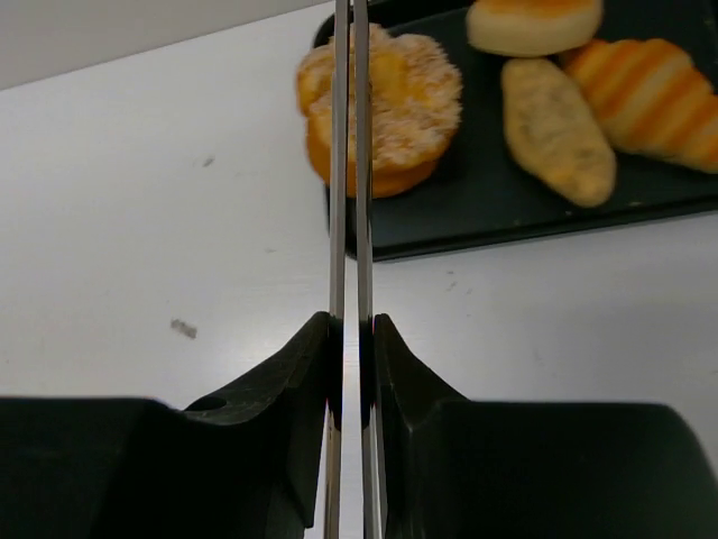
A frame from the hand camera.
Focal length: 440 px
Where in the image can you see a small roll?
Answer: (x=533, y=23)
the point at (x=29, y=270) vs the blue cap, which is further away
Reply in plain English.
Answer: This image doesn't seem to have a blue cap in it.
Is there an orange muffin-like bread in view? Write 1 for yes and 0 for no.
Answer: 1
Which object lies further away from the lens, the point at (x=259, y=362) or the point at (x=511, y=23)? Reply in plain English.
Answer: The point at (x=259, y=362).
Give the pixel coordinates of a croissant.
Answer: (x=645, y=94)
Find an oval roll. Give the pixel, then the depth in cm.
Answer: (x=558, y=134), 32.6 cm
